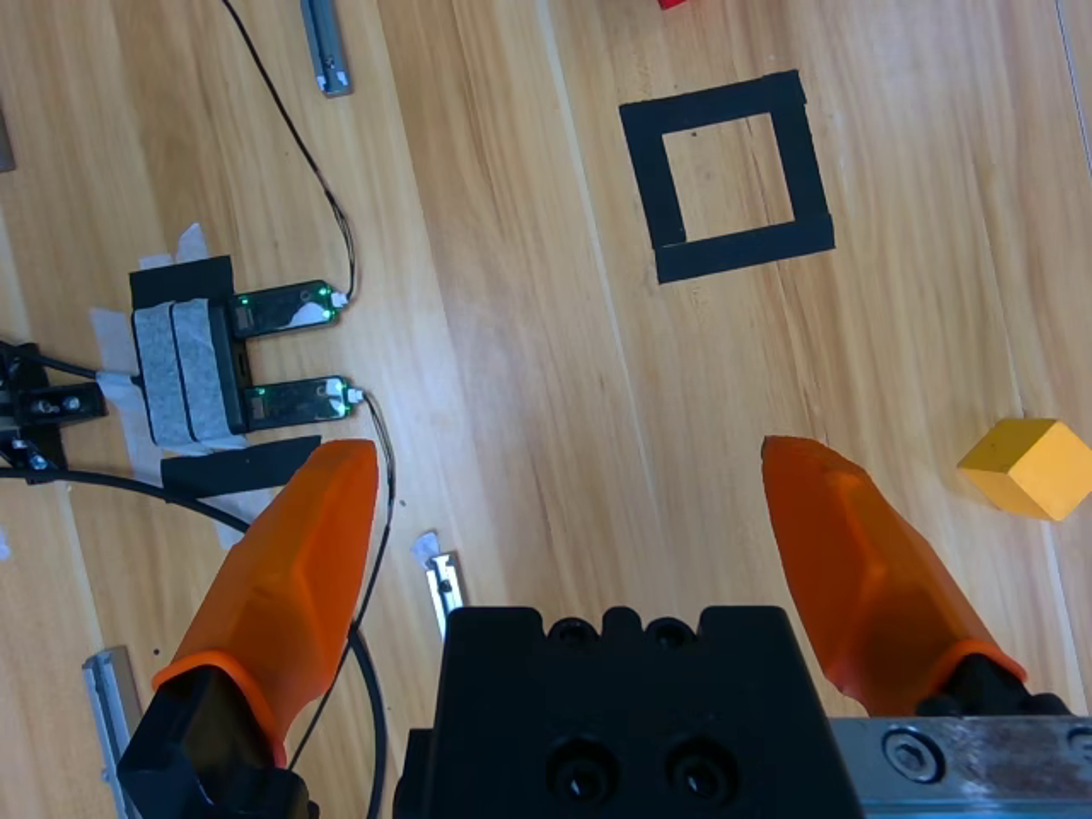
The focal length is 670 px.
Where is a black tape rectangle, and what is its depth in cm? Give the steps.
Location: (267, 464)
Endpoints: (239, 450), (246, 491)
Size in the image = sqrt((246 - 239)**2 + (491 - 450)**2) = 42 px
Physical size ~ 2.2 cm
Depth = focal length * physical size / size in the image = 670 * 2.2 / 42 = 35.1 cm
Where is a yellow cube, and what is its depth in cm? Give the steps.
Location: (1029, 464)
Endpoints: (996, 505), (1071, 430)
Size in the image = sqrt((1071 - 996)**2 + (505 - 430)**2) = 106 px
Physical size ~ 5.4 cm
Depth = focal length * physical size / size in the image = 670 * 5.4 / 106 = 34.1 cm
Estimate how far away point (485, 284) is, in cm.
37.0
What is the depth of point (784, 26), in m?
0.371
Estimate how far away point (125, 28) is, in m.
0.361
